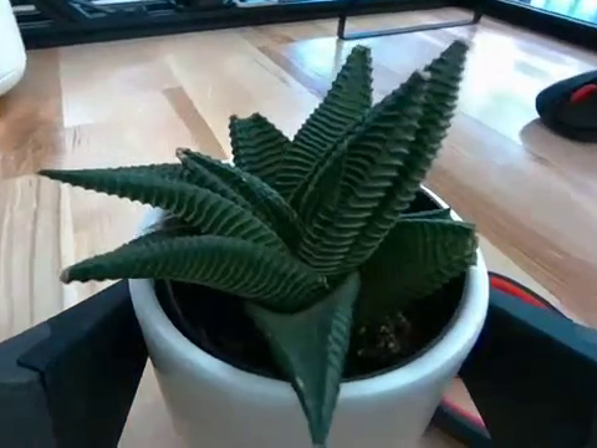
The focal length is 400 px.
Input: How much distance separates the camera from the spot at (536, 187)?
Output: It's 240 mm away.
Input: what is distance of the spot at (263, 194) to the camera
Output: Around 82 mm.
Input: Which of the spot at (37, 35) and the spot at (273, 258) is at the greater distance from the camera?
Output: The spot at (37, 35) is more distant.
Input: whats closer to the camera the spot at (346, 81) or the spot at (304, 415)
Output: Pretty sure it's the spot at (304, 415).
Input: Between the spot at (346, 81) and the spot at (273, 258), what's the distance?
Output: Around 44 mm, point to point.
